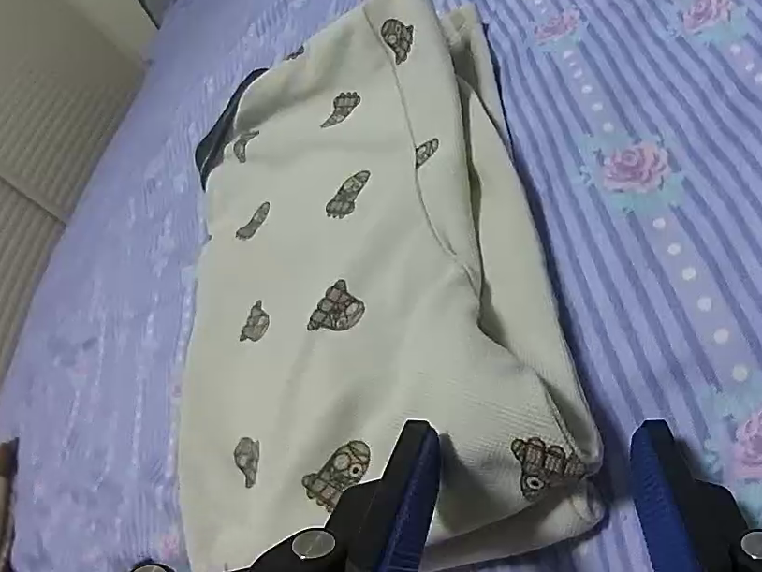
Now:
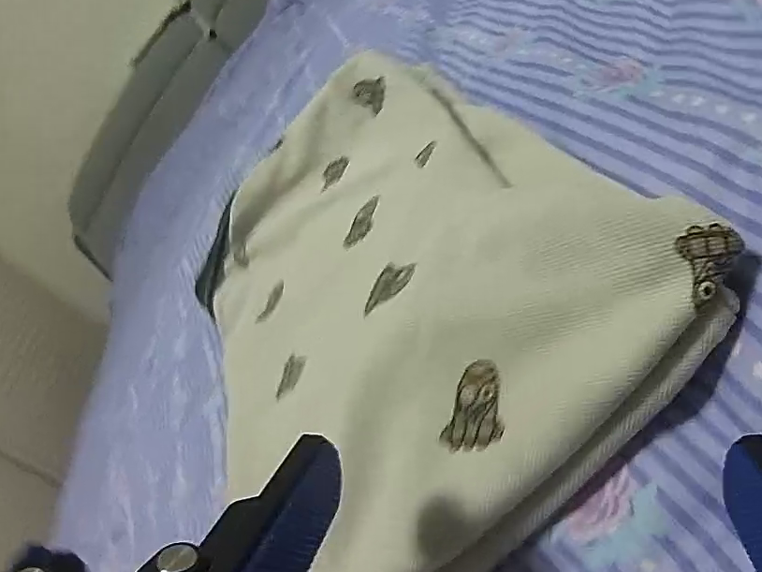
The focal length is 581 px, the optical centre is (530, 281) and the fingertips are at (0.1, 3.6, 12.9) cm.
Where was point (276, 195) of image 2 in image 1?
[285, 104]
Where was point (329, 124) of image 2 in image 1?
[351, 52]
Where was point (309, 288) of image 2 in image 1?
[286, 237]
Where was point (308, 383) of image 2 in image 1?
[264, 347]
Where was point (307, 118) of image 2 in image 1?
[331, 38]
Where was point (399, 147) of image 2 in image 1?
[405, 123]
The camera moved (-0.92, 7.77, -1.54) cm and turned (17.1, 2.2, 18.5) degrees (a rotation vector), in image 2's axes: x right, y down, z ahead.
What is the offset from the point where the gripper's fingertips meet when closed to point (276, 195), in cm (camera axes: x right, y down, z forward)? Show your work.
Same point in image 1: (285, 104)
Lens distortion: noticeable, but triangulation still works here
Corrected for the turn = (285, 104) rotated by (-17.1, -2.2, -18.5) degrees = (249, 367)
Shift in y = 367 - 195 = 172 px
Pixels from centre = 367 - 281 = 86 px
Depth = (focal length * move down - pixels from centre * move ahead) / shift = (581 * 7.77 - 86 * (-1.54)) / 172 = (4514.37 - (-132.44)) / 172 = 4646.81 / 172 = 27.0 cm
Right of the camera ≈ -12.8 cm
Down from the camera ≈ -4.3 cm
Offset = (right, down, depth) - fingertips = (-12.8, -4.3, 27.0) - (0.1, 3.6, 12.9) = (-12.9, -7.9, 14.1) cm
Between the fingers? no
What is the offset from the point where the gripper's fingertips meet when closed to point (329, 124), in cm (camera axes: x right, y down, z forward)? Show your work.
Same point in image 1: (351, 52)
Lens distortion: noticeable, but triangulation still works here
Corrected for the turn = (351, 52) rotated by (-17.1, -2.2, -18.5) degrees = (303, 299)
Shift in y = 299 - 124 = 175 px
Pixels from centre = 299 - 281 = 18 px
Depth = (focal length * move down - pixels from centre * move ahead) / shift = (581 * 7.77 - 18 * (-1.54)) / 175 = (4514.37 - (-27.72)) / 175 = 4542.09 / 175 = 26.0 cm
Right of the camera ≈ -9.6 cm
Down from the camera ≈ -7.5 cm
Offset = (right, down, depth) - fingertips = (-9.6, -7.5, 26.0) - (0.1, 3.6, 12.9) = (-9.7, -11.1, 13.1) cm
Between the fingers? no
